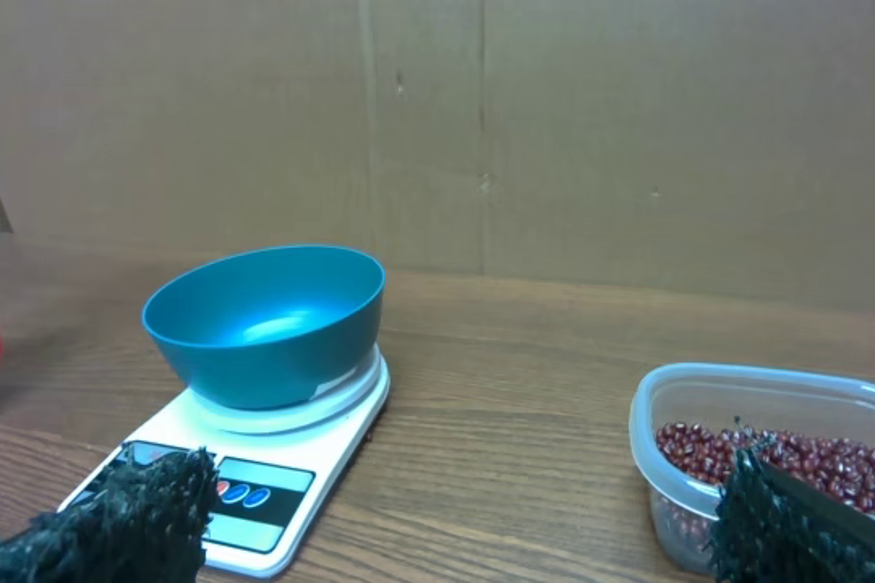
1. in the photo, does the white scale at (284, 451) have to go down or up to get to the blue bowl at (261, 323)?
Up.
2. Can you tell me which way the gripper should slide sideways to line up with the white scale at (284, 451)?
Left.
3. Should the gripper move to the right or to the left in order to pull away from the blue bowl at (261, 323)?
Right.
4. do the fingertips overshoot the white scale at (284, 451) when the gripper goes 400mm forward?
Yes.
